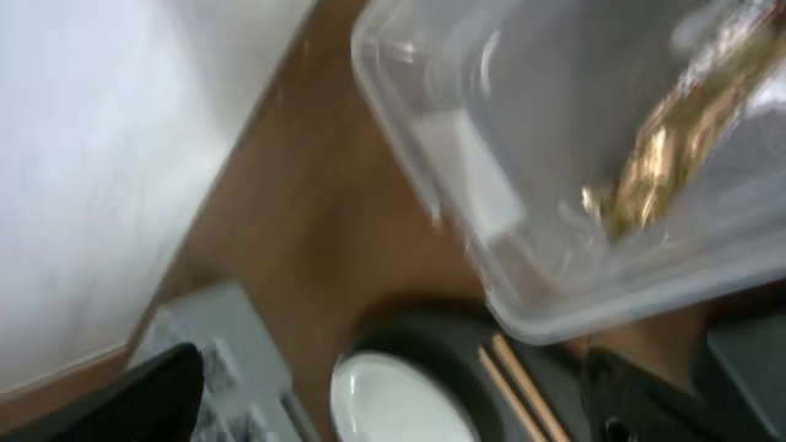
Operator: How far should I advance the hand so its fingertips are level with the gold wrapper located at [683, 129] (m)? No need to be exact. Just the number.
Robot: 0.11
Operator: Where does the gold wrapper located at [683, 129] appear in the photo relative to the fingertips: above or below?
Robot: above
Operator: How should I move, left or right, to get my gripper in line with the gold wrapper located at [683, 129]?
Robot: right
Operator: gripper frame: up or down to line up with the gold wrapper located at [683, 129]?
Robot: up
